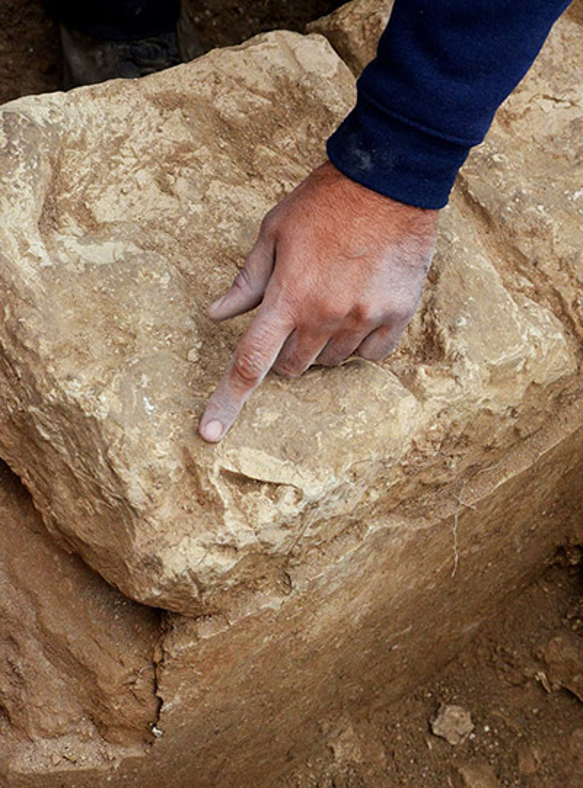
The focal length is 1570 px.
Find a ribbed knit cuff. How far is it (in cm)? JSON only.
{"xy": [395, 156], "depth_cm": 102.2}
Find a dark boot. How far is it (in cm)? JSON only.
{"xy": [120, 56], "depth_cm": 159.8}
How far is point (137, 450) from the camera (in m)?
1.042
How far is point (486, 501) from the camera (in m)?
1.257
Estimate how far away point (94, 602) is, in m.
1.165
